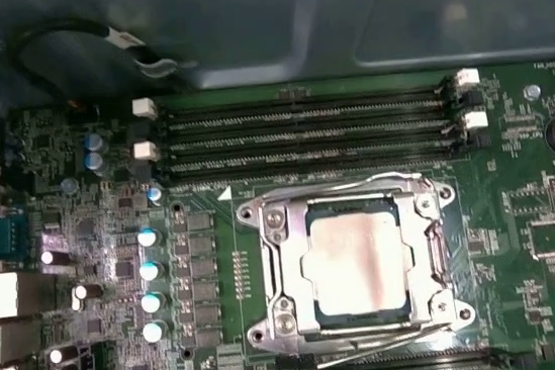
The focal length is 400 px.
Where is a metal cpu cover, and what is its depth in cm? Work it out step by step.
Position in the image: (353, 251)
Opposite edges: (265, 276), (446, 250)
Apparent size = sqrt((446 - 265)**2 + (276 - 250)**2) = 183 px
Real size ~ 8.3 cm
Depth = focal length * real size / apparent size = 400 * 8.3 / 183 = 18.1 cm
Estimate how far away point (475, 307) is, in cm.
18.2
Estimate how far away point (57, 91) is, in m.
0.170
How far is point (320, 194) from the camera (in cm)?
18.7
